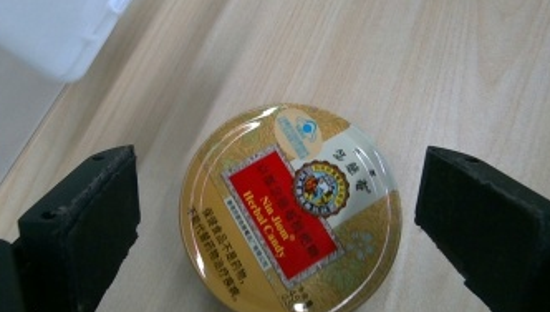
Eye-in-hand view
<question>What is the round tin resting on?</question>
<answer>a light wood-grain surface</answer>
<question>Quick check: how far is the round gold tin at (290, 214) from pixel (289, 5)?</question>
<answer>0.099 m</answer>
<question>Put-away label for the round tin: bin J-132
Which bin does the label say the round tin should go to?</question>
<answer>J-132</answer>
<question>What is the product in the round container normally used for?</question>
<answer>soothing the throat</answer>
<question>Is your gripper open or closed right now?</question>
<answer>Your gripper is open.</answer>
